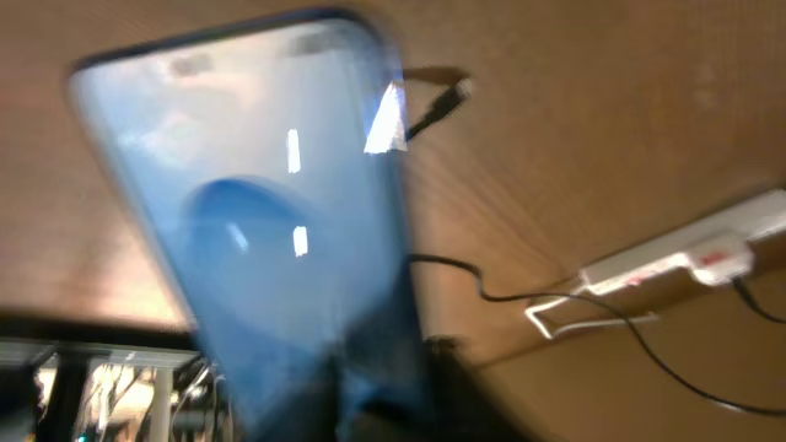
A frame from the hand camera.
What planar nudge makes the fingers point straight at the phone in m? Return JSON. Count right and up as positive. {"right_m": -0.028, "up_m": 0.057}
